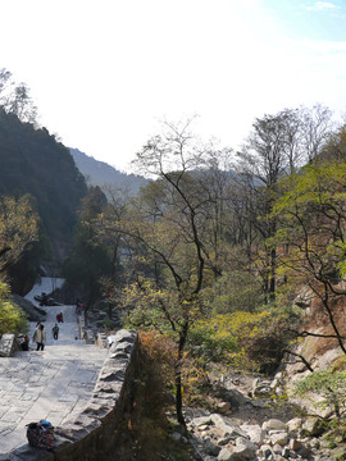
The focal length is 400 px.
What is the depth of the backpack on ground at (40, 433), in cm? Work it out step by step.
Opposite edges: (42, 419), (42, 449)
True size: about 29.2 cm
Size in pixels = 449 - 419 = 30 px
Distance from the camera = focal length * true size / size in pixels = 400 * 29.2 / 30 = 389.3 cm
